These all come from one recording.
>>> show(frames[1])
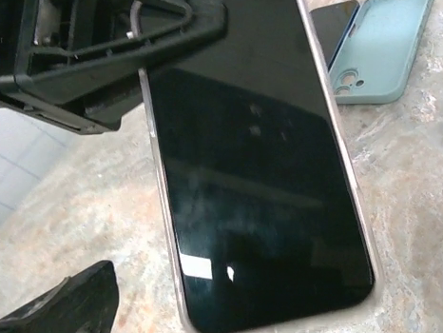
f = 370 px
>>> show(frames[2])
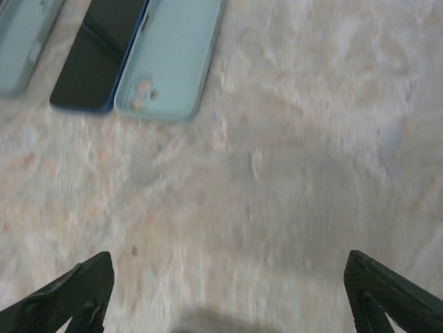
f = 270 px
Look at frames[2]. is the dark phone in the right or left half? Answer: Left.
